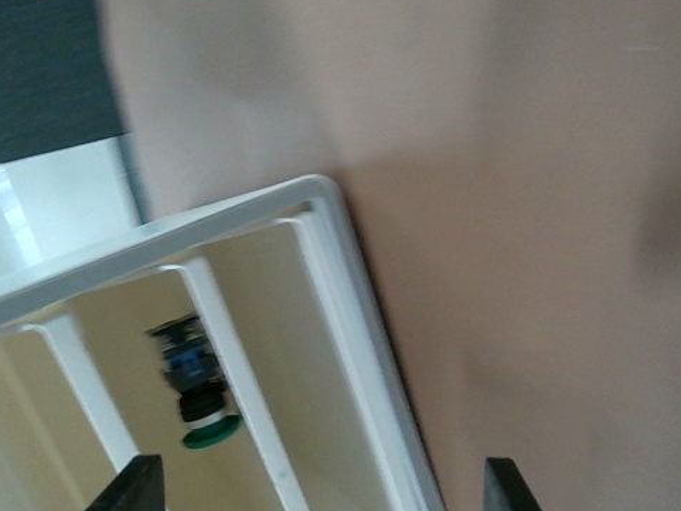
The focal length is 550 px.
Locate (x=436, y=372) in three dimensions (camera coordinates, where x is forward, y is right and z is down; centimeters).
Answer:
(30.4, 5.4, 6.6)

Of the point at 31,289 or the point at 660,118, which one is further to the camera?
the point at 31,289

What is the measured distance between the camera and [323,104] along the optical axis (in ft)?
0.99

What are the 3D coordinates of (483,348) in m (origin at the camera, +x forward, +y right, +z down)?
(0.262, 0.069, 0.045)

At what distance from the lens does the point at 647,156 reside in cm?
16.4

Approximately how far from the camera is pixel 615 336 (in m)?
0.20

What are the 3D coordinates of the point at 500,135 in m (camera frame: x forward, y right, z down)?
(0.208, 0.061, -0.046)

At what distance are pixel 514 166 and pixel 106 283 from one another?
0.594 feet

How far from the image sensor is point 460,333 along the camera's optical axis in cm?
27.1

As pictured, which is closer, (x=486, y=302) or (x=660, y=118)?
(x=660, y=118)

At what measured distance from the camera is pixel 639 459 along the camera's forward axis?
204 mm

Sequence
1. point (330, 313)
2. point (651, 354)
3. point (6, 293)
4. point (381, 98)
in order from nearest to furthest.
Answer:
1. point (651, 354)
2. point (6, 293)
3. point (381, 98)
4. point (330, 313)

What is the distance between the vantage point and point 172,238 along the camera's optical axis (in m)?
0.26

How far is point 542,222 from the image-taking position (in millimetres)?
205

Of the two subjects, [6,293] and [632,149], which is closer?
[632,149]

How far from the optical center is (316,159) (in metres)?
0.33

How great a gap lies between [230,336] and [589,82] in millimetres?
200

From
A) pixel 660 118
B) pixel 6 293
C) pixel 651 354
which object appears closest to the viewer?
pixel 660 118

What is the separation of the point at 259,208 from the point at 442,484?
0.692 ft

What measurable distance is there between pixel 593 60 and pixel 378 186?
0.13 m

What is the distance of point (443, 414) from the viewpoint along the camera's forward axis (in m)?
0.31

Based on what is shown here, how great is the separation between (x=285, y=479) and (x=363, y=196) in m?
0.16

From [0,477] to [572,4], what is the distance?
339 millimetres
